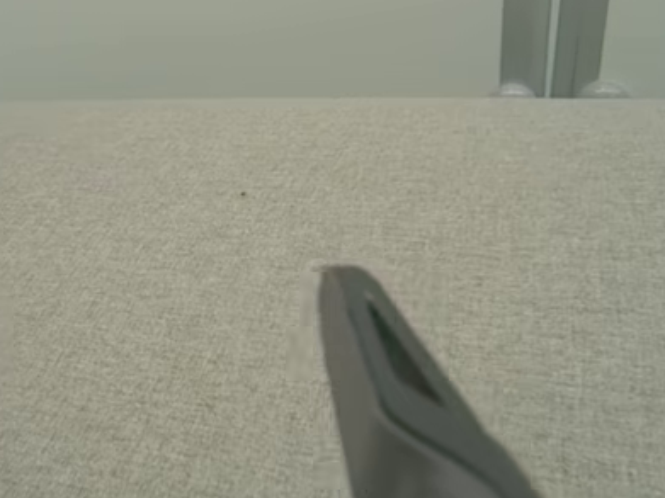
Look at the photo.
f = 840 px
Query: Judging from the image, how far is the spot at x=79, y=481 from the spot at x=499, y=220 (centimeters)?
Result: About 18.0 cm
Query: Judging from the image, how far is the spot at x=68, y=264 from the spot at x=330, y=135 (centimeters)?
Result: About 14.8 cm
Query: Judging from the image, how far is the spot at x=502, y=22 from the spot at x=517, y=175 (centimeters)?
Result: About 38.0 cm
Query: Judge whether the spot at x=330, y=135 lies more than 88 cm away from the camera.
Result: No
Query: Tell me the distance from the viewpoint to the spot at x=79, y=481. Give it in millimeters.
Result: About 235 mm
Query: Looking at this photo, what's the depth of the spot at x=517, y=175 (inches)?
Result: About 14.2 in
